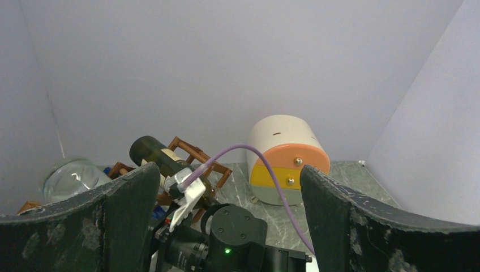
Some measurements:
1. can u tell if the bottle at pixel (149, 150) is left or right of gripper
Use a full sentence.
Relative to the end effector, the bottle at pixel (149, 150) falls on the left.
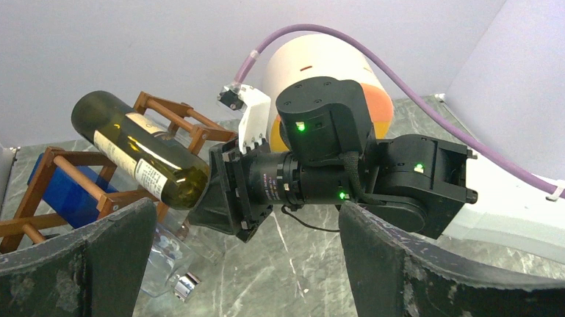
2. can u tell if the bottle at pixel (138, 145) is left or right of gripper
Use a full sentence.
Relative to the end effector, the bottle at pixel (138, 145) falls on the left.
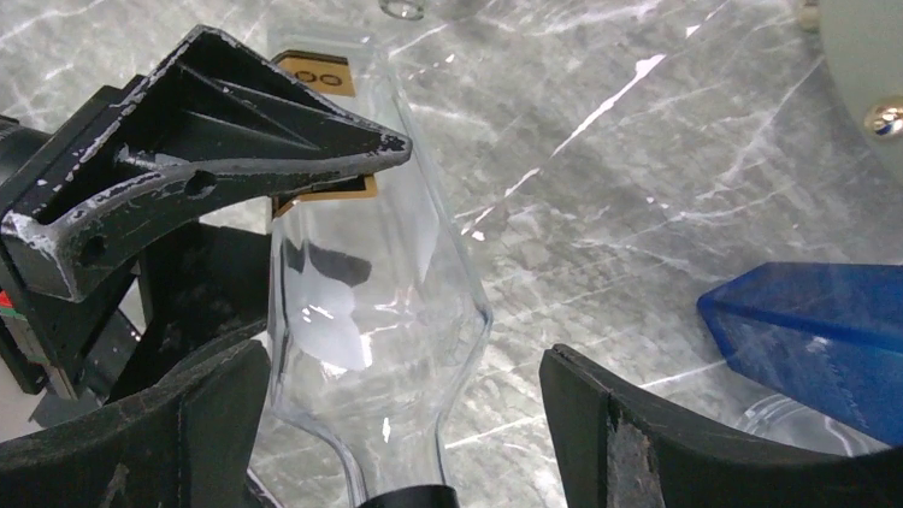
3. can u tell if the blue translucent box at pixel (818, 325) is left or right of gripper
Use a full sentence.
Relative to the end effector, the blue translucent box at pixel (818, 325) falls on the right.
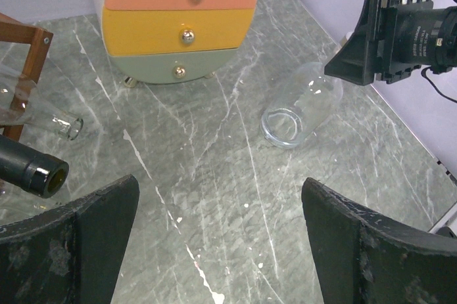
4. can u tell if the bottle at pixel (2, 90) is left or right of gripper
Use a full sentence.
Relative to the end effector, the bottle at pixel (2, 90) falls on the left.
